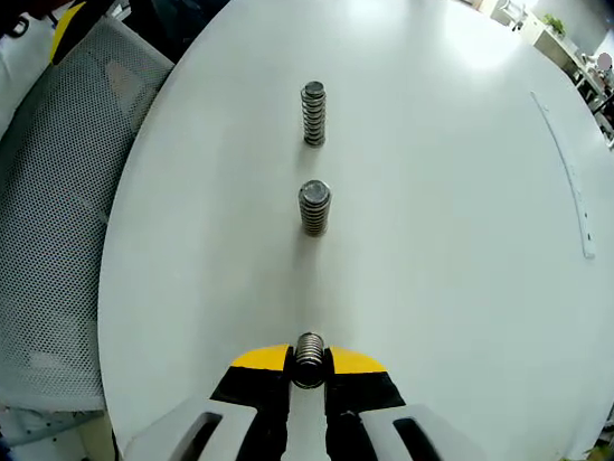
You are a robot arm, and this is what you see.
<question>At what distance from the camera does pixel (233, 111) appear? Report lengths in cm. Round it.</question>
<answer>19</answer>
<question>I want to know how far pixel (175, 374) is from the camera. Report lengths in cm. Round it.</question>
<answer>14</answer>
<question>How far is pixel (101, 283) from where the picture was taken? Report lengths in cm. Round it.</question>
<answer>16</answer>
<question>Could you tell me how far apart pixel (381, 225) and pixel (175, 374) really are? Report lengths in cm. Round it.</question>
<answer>19</answer>
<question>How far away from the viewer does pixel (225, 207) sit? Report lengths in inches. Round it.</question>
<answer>7</answer>
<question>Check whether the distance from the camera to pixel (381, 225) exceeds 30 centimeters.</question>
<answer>no</answer>
